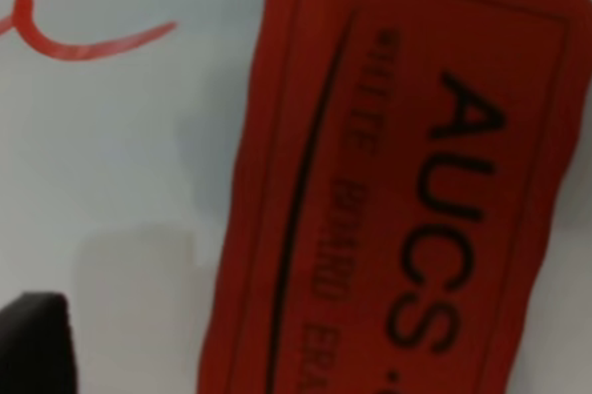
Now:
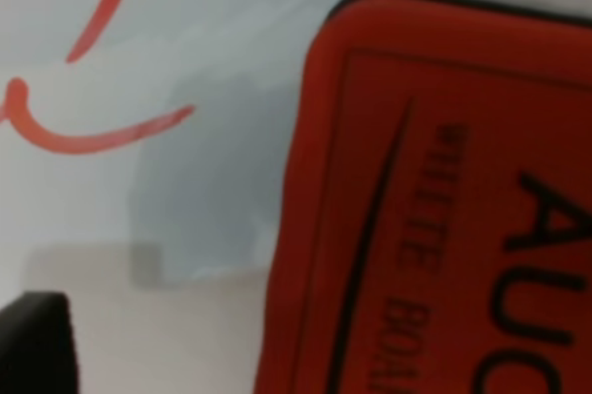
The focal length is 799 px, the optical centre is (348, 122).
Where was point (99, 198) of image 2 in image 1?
[88, 99]
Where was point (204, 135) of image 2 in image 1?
[180, 48]
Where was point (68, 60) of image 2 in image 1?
out of view
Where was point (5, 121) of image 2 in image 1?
[12, 29]
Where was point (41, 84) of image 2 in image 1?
out of view
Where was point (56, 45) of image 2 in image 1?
out of view
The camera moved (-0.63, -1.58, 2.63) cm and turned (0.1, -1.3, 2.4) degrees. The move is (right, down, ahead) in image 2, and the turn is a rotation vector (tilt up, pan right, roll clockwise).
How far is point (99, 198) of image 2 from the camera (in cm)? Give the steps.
Match in image 1: (88, 99)
Lens distortion: small
Corrected for the turn = (88, 99) rotated by (-0.1, 1.3, -2.4) degrees = (107, 111)
Parallax in y = 111 - 198 = -87 px
Pixels from centre = 111 - 122 = -11 px
Depth = (focal length × move down - pixels from centre × move ahead) / parallax = (799 × (-1.58) - (-11) × 2.63) / (-87) = (-1262.42 - (-28.93)) / (-87) = -1233.49 / (-87) = 14.2 cm
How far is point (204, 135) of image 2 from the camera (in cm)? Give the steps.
Match in image 1: (180, 48)
Lens distortion: small
Corrected for the turn = (180, 48) rotated by (-0.1, 1.3, -2.4) degrees = (196, 56)
Parallax in y = 56 - 135 = -79 px
Pixels from centre = 56 - 122 = -66 px
Depth = (focal length × move down - pixels from centre × move ahead) / parallax = (799 × (-1.58) - (-66) × 2.63) / (-79) = (-1262.42 - (-173.58)) / (-79) = -1088.84 / (-79) = 13.8 cm
